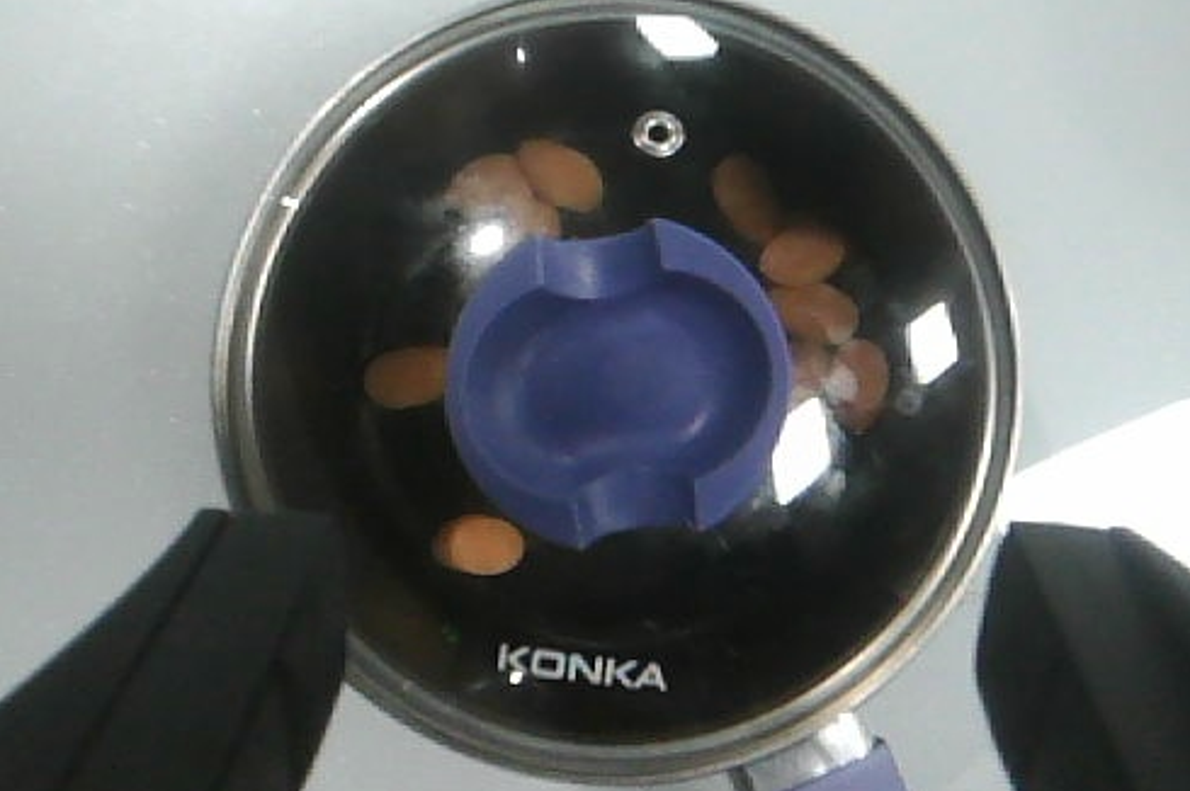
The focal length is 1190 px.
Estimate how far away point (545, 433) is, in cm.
21.1
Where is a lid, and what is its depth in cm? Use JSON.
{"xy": [421, 387], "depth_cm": 33.9}
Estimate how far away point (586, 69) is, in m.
0.268
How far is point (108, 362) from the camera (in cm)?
34.1
